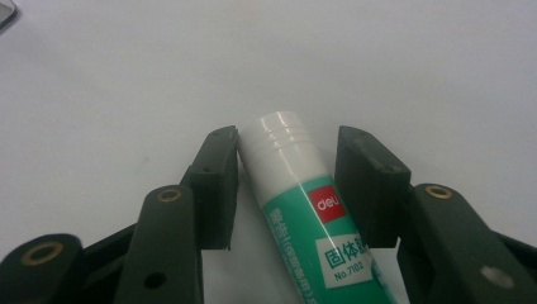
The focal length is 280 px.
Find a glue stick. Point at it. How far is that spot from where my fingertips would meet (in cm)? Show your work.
Where the fingertips would meet: pixel (289, 167), depth: about 11.2 cm
Glue stick: pixel (334, 272), depth: about 7.2 cm
Forward = object depth - fingertip depth = 7.2 - 11.2 = -4.0 cm
Right of the fingertips: about 0.9 cm
Down from the fingertips: about 2.5 cm
Distance = sqrt(forward^2 + right^2 + down^2) = sqrt((-4.0)^2 + 0.9^2 + 2.5^2) = 4.8 cm
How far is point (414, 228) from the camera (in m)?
0.066
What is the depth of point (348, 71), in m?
0.133
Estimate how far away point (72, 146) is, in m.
0.113
